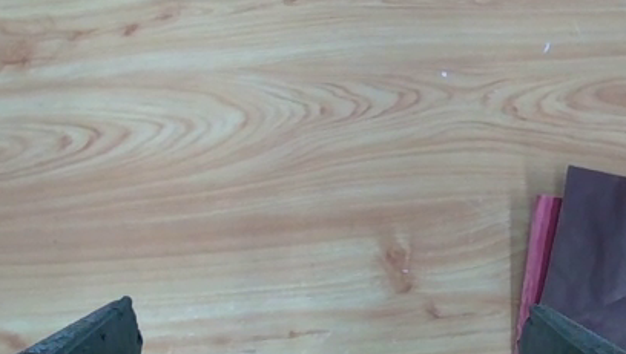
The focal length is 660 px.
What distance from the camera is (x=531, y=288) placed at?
34.5 centimetres

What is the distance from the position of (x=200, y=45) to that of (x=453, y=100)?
0.152 metres

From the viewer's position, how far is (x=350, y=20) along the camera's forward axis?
0.405 meters

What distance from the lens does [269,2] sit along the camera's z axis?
41.0 centimetres

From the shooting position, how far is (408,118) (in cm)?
38.5

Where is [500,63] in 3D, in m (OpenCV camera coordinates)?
(0.111, -0.066, 0.395)

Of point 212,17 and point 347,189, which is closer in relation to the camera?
point 347,189

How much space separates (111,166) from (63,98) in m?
0.051

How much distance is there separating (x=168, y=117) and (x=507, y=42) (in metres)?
0.204

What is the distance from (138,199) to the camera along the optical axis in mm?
374

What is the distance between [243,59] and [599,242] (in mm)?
226

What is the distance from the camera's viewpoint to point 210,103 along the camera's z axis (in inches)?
15.38

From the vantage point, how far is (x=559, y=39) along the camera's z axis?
0.399 meters

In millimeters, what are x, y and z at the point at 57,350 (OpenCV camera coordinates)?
(-42, 29, 108)

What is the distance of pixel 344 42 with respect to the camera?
15.79 inches

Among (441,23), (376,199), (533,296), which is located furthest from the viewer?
(441,23)

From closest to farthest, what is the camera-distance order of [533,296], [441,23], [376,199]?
[533,296]
[376,199]
[441,23]

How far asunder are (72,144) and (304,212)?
13.8cm

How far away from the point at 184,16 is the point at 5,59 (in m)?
0.108

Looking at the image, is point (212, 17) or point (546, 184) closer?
point (546, 184)

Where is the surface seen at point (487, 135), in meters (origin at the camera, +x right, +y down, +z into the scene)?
(0.100, -0.023, 0.381)

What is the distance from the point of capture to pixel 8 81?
0.398 metres

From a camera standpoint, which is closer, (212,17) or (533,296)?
(533,296)
